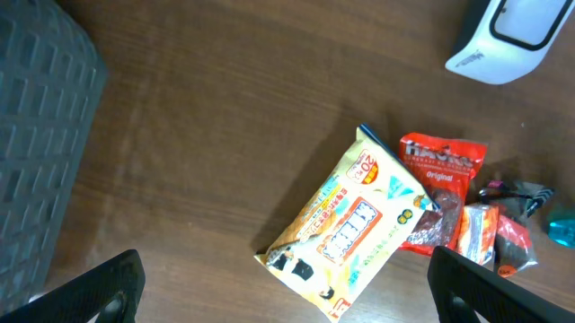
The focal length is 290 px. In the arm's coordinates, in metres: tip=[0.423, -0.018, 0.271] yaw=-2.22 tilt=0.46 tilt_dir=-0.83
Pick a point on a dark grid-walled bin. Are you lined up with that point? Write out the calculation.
Dark grid-walled bin: pixel (52, 68)
Where the gripper would land: (267, 186)
Error right in the image: about -0.181 m
Error up in the image: about 0.108 m
Image right, in the arm's axes = (cos(yaw), sin(yaw)) = (cos(-2.22), sin(-2.22)) = (-0.605, -0.797)
Image up, in the arm's axes = (-sin(yaw), cos(yaw)) = (0.797, -0.605)
Move = error right * image right + error up * image up = -0.181 * (-0.605, -0.797) + 0.108 * (0.797, -0.605) = (0.196, 0.079) m
Target = tip + move = (0.423, -0.018) + (0.196, 0.079) = (0.619, 0.061) m
Length of the move = sqrt(0.196^2 + 0.079^2) = 0.211 m
Lined up (within 0.02 m)? 0.211 >= 0.02, so no
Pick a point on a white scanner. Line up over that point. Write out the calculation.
White scanner: pixel (512, 27)
Where the gripper would land: (267, 186)
Error right in the image: about 0.271 m
Error up in the image: about 0.187 m
Image right, in the arm's axes = (cos(yaw), sin(yaw)) = (cos(-2.22), sin(-2.22)) = (-0.605, -0.797)
Image up, in the arm's axes = (-sin(yaw), cos(yaw)) = (0.797, -0.605)
Move = error right * image right + error up * image up = 0.271 * (-0.605, -0.797) + 0.187 * (0.797, -0.605) = (-0.015, -0.329) m
Target = tip + move = (0.423, -0.018) + (-0.015, -0.329) = (0.408, -0.347) m
Length of the move = sqrt((-0.015)^2 + (-0.329)^2) = 0.329 m
Lined up before the move (within 0.02 m)? 0.329 >= 0.02, so no
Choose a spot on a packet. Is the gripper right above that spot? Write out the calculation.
Packet: pixel (326, 257)
Where the gripper would land: (267, 186)
Error right in the image: about 0.069 m
Error up in the image: about -0.081 m
Image right, in the arm's axes = (cos(yaw), sin(yaw)) = (cos(-2.22), sin(-2.22)) = (-0.605, -0.797)
Image up, in the arm's axes = (-sin(yaw), cos(yaw)) = (0.797, -0.605)
Move = error right * image right + error up * image up = 0.069 * (-0.605, -0.797) + (-0.081) * (0.797, -0.605) = (-0.106, -0.006) m
Target = tip + move = (0.423, -0.018) + (-0.106, -0.006) = (0.317, -0.024) m
Length of the move = sqrt((-0.106)^2 + (-0.006)^2) = 0.106 m
Lined up (within 0.02 m)? 0.106 >= 0.02, so no
